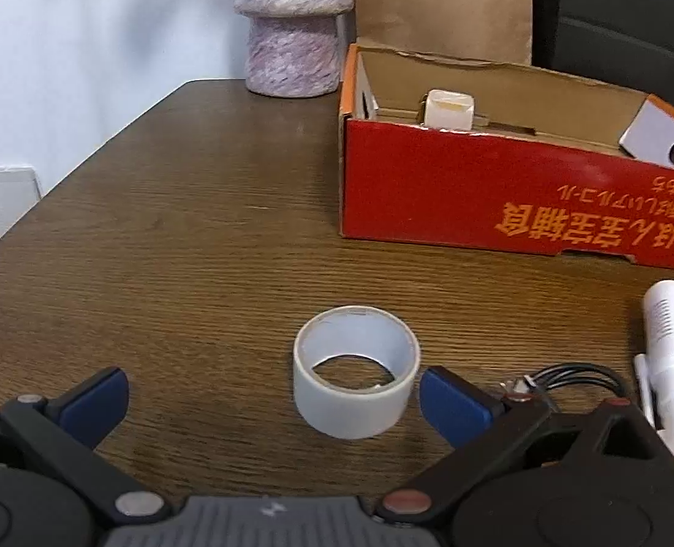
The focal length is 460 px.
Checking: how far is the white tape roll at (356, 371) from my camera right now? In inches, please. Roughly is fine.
~7 in

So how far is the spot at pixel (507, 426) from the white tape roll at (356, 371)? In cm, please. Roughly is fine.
~10 cm

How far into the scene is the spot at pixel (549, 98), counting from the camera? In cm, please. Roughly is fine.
~40 cm

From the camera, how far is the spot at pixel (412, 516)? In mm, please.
~59 mm

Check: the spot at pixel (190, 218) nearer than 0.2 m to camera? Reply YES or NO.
NO

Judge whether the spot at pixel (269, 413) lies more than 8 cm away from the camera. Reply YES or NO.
YES

